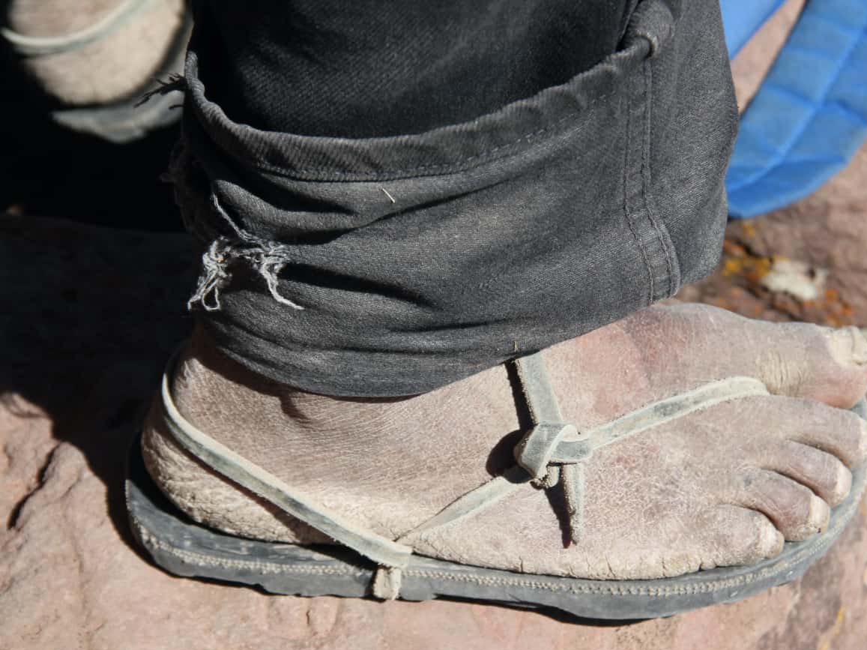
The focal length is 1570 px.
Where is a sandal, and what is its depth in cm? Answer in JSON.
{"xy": [437, 576], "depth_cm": 55.6}
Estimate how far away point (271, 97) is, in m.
0.45
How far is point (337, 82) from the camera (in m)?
0.44
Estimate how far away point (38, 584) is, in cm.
55.7
